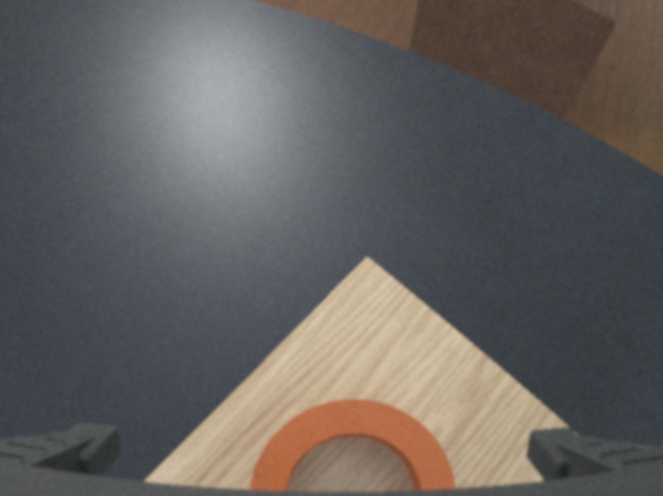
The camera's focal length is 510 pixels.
What's the approach-axis offset to the roll of tape at x=353, y=421 from the fingertips, in cm? Round it. Digits only. -> 17
The spot at pixel x=439, y=203: left or right of the hand? -> right
Looking at this frame, how far are the fingertips from the spot at pixel x=192, y=376, in cm? Round it. Digits only. -> 23
